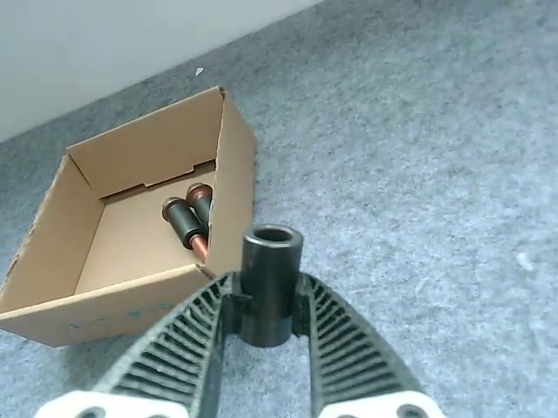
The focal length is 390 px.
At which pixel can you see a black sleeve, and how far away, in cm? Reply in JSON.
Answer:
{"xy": [270, 262], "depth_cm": 10.9}

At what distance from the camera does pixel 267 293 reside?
113mm

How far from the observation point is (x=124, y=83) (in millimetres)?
464

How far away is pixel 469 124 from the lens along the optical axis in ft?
0.790

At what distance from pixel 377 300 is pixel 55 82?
45.4 cm

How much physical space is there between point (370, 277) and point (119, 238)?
208mm

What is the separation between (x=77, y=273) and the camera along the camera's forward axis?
306 mm

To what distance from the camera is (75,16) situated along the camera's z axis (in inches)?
15.63

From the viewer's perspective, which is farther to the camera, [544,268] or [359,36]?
[359,36]

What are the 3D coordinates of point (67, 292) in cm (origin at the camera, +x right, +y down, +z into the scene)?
(-16.5, 6.2, 29.4)

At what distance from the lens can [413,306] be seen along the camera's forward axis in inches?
7.76

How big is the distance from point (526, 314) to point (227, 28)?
37.5cm

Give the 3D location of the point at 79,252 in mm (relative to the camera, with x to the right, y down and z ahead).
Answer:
(-166, 35, 313)

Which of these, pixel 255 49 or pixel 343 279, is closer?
pixel 343 279

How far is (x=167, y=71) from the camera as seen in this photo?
0.445 m

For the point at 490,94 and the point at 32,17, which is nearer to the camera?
the point at 490,94

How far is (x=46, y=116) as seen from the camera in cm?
50.2

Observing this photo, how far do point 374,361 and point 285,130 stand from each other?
244 mm
